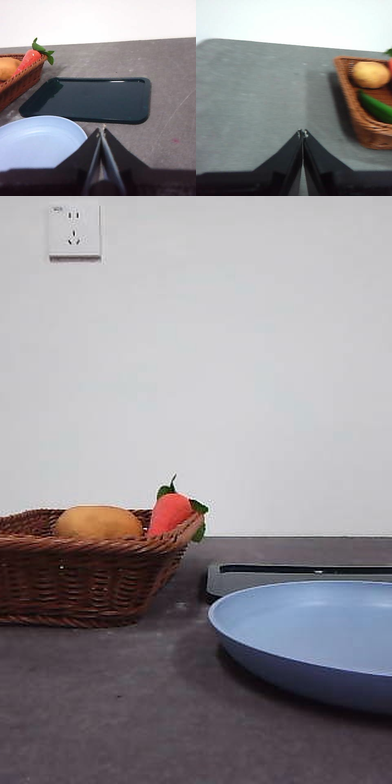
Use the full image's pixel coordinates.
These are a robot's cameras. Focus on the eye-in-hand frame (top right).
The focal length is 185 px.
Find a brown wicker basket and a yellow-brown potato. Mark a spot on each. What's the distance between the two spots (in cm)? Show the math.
Brown wicker basket: at (381, 135), depth ≈ 23.7 cm
Yellow-brown potato: at (371, 74), depth ≈ 40.8 cm
Difference across the image ≈ 11.1 cm
Depth difference = 40.8 - 23.7 = 17.1 cm
Distance = √(difference across the image² + depth difference²) = √(11.1² + 17.1²) = 20.4 cm
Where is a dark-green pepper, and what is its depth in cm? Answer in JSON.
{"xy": [387, 111], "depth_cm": 32.0}
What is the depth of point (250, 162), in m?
0.243
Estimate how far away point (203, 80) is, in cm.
40.5
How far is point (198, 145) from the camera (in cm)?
25.7
